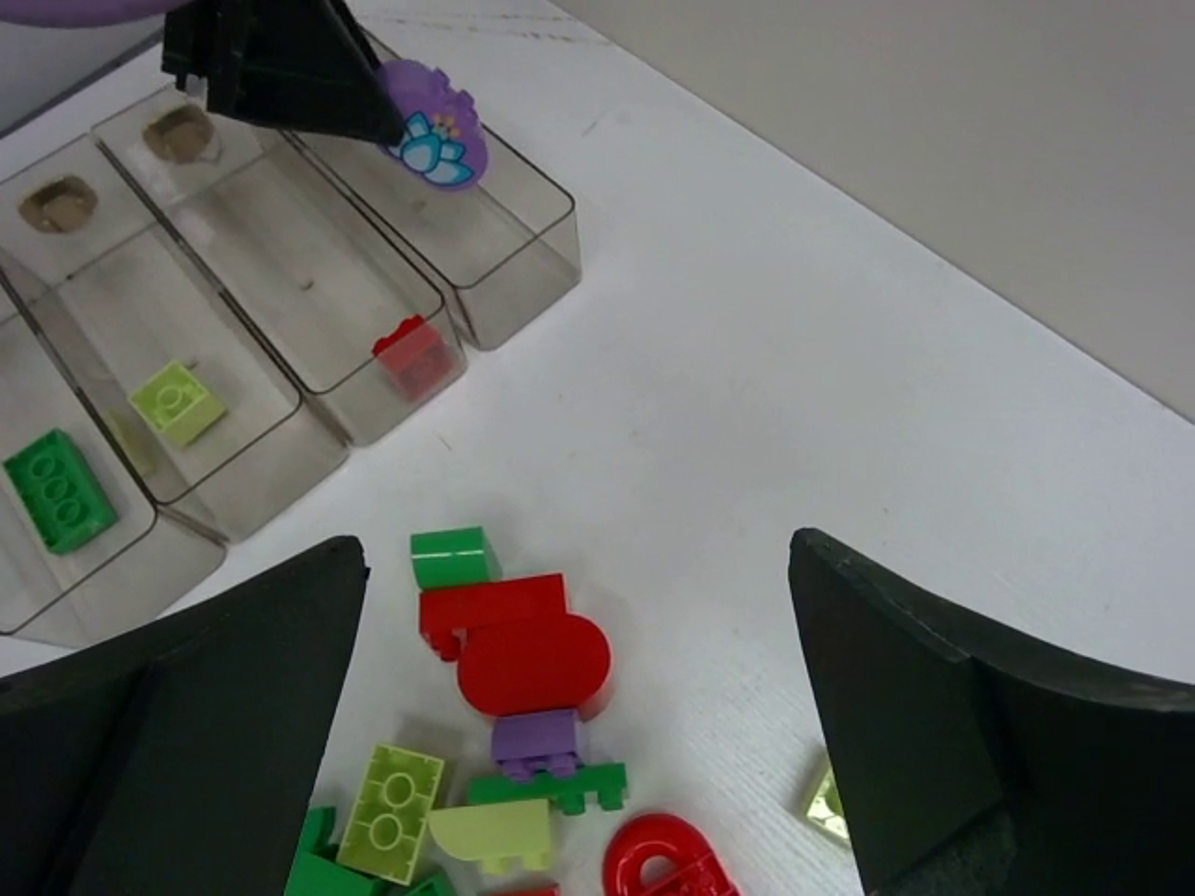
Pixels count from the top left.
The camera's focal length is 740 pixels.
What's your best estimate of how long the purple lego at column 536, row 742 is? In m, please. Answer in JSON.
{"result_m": 0.031}
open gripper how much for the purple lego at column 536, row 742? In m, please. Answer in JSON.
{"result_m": 0.020}
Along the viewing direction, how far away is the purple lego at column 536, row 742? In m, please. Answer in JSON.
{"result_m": 0.269}
